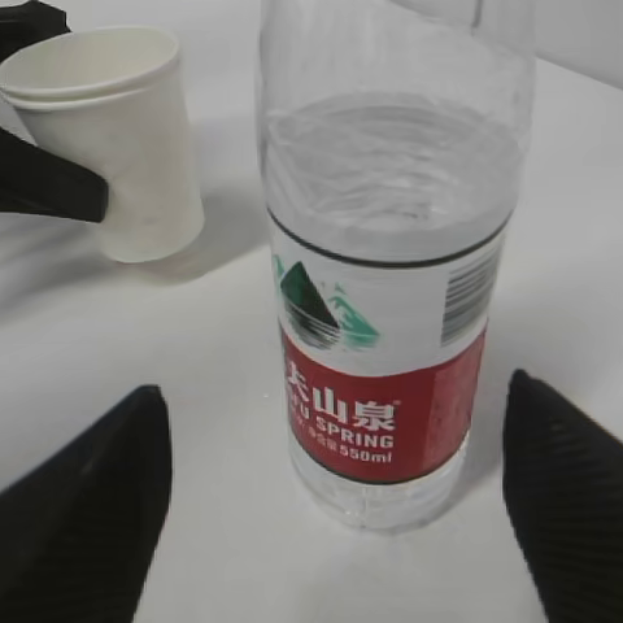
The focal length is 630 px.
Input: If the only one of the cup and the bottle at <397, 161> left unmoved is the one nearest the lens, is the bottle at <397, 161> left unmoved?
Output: yes
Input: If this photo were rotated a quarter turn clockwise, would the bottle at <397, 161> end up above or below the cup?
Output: below
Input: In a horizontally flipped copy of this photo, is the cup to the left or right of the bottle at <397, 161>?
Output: right
